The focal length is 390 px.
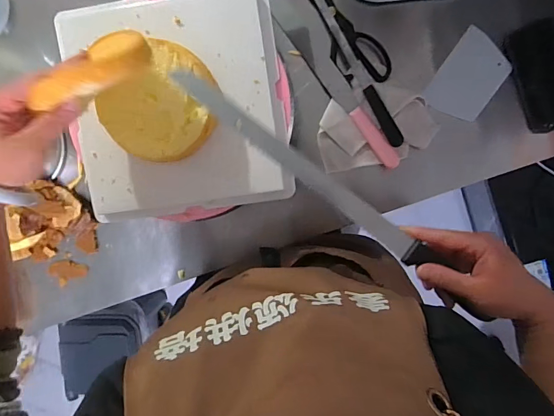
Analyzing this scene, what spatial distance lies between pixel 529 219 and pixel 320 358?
3.733ft

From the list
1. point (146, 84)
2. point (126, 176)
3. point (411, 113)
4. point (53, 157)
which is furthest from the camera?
point (53, 157)

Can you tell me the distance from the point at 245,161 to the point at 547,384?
40.7 centimetres

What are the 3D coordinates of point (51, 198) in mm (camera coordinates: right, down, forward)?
(-367, -15, 651)

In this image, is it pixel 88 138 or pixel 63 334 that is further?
pixel 63 334

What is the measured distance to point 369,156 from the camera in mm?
613

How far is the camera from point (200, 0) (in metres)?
0.482

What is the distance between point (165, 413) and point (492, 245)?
12.77 inches

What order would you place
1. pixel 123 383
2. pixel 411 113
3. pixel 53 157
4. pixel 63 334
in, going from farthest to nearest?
pixel 63 334 > pixel 53 157 > pixel 411 113 > pixel 123 383

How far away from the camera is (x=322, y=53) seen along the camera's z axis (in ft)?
2.132

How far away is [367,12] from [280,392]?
0.734 m

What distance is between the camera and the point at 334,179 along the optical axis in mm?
658

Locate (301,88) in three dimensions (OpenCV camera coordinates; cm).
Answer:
(4.0, -19.7, 64.3)

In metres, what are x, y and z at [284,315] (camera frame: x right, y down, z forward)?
(0.006, 0.089, 0.320)

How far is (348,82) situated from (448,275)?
0.346 m

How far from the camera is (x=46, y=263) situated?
68.8cm

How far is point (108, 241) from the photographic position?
67.1cm

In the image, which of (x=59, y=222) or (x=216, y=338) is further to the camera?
(x=59, y=222)

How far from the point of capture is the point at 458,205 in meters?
1.279

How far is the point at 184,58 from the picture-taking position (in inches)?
17.93

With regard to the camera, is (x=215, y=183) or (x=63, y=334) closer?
(x=215, y=183)

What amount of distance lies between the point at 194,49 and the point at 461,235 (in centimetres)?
37.9

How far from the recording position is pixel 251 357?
0.963ft
